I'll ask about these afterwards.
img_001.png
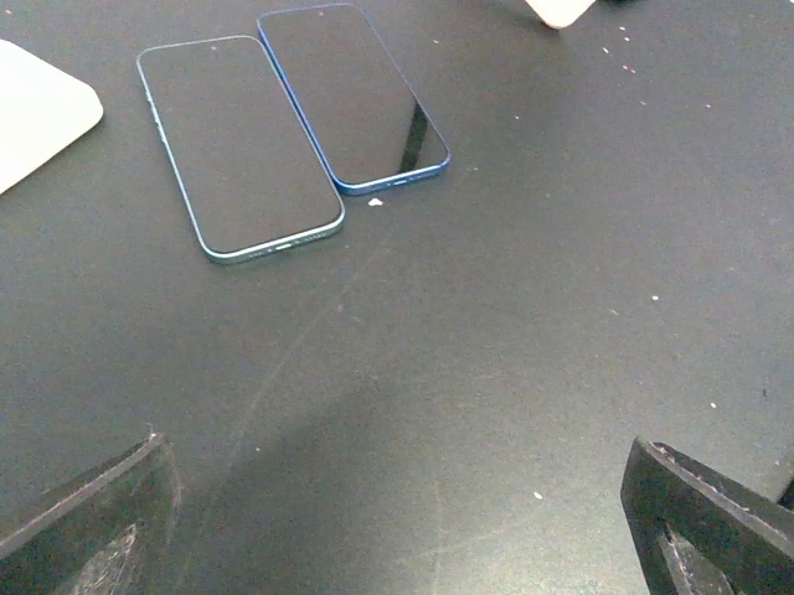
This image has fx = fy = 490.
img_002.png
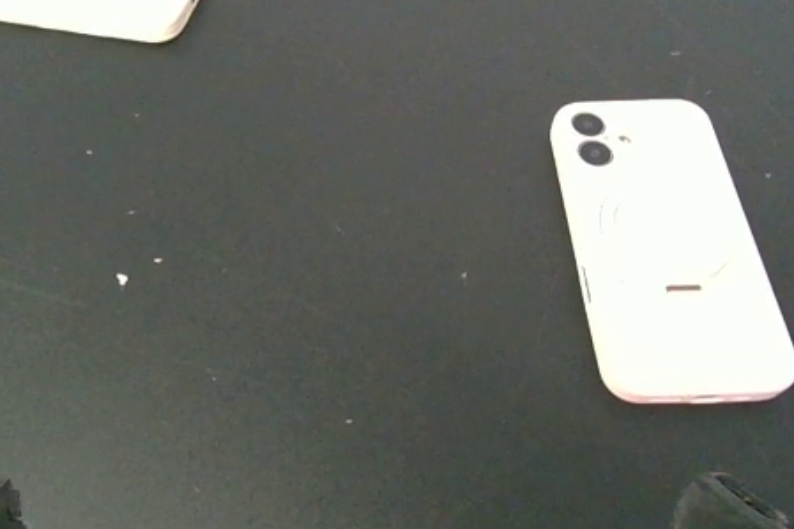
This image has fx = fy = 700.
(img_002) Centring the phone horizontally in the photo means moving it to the left.
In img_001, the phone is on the left.
